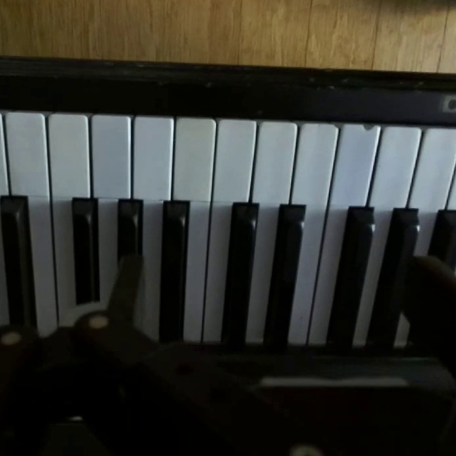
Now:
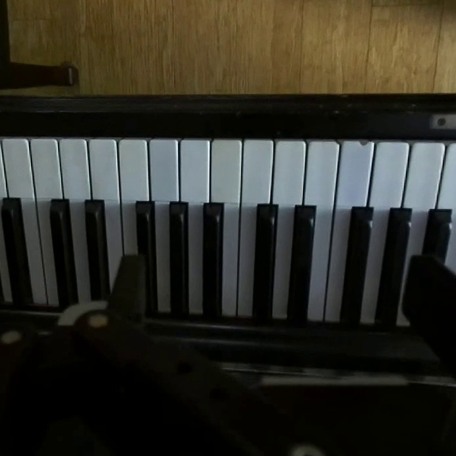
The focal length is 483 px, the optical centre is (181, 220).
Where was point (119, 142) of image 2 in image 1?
[49, 117]
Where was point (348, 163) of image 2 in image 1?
[348, 152]
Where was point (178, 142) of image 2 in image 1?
[131, 119]
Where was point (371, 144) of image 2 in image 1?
[376, 129]
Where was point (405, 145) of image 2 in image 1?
[417, 131]
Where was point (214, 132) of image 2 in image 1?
[177, 108]
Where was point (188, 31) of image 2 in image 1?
[117, 4]
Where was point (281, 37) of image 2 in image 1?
[219, 17]
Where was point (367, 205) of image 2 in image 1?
[367, 204]
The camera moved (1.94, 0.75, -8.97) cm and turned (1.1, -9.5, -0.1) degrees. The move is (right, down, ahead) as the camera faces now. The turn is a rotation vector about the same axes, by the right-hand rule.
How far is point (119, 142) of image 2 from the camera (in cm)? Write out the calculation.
In image 1: (49, 117)
Lens distortion: small
Without the rotation = (49, 117) rotated by (-1.1, 9.5, 0.1) degrees = (133, 129)
Shift in x = 133 - 119 = 14 px
Pixels from centre = 133 - 181 = -48 px
Depth = (focal length × move right - pixels from centre × move ahead) / shift = (483 × 1.94 - (-48) × (-8.97)) / 14 = (937.02 - 430.56) / 14 = 506.46 / 14 = 36.2 cm
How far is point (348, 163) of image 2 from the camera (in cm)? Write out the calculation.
In image 1: (348, 152)
Lens distortion: small
Without the rotation = (348, 152) rotated by (-1.1, 9.5, 0.1) degrees = (444, 157)
Shift in x = 444 - 348 = 96 px
Pixels from centre = 444 - 181 = 263 px
Depth = (focal length × move right - pixels from centre × move ahead) / shift = (483 × 1.94 - 263 × (-8.97)) / 96 = (937.02 - (-2359.11)) / 96 = 3296.13 / 96 = 34.3 cm
